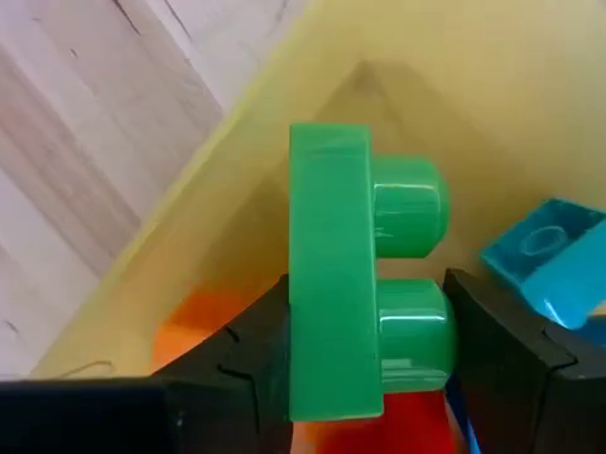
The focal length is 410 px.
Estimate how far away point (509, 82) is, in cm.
12.9
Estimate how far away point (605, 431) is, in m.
0.05
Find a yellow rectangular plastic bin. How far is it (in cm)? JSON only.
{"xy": [470, 102], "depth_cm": 13.1}
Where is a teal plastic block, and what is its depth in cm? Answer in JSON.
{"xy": [566, 257], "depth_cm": 10.8}
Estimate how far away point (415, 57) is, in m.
0.13
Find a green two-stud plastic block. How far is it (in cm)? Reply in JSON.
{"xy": [356, 320], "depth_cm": 8.5}
